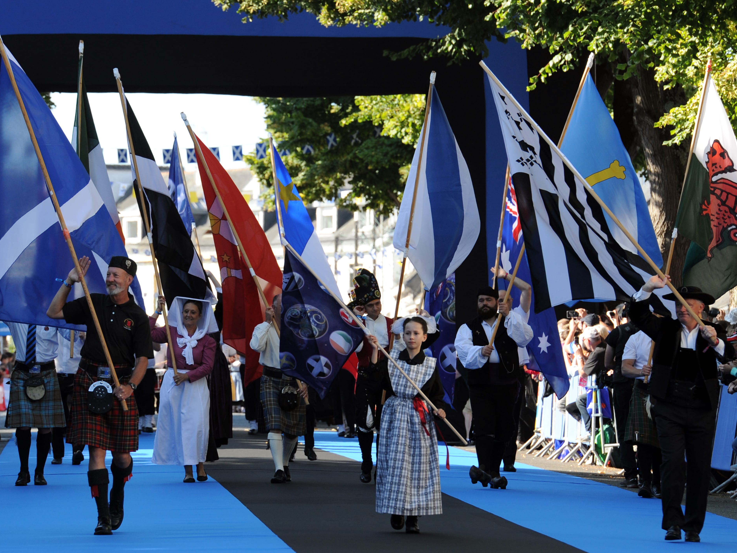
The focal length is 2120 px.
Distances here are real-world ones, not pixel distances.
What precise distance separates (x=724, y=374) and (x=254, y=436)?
56.0 feet

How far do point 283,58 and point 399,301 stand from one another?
11924mm

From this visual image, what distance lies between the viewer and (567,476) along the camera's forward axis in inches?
888

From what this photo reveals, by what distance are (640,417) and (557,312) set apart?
10.4m

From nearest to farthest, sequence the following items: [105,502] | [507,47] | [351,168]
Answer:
1. [105,502]
2. [507,47]
3. [351,168]

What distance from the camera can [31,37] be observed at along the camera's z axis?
28172mm

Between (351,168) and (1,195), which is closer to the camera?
(1,195)

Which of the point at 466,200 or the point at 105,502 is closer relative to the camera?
the point at 105,502

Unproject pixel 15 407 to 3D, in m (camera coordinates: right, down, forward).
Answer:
(-3.25, 1.21, 19.59)

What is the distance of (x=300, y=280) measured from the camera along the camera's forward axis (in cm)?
1881

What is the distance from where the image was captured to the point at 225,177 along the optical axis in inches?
856

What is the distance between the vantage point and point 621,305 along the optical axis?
2294 centimetres

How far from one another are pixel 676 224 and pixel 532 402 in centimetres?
1366

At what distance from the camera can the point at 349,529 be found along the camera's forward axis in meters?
14.3

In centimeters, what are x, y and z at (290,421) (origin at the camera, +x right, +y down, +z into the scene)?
(-72, 133, 1962)

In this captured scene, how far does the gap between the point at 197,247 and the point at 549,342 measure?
4.54 metres

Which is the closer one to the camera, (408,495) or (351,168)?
(408,495)

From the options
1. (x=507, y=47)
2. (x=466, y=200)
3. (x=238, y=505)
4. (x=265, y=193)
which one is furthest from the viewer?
(x=265, y=193)

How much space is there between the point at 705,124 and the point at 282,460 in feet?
19.3

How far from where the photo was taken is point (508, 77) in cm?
2997

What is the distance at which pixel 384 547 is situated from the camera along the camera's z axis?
12821 mm

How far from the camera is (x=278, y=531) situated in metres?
13.9

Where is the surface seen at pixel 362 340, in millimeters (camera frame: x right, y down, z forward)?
(-52, 559, 18672)
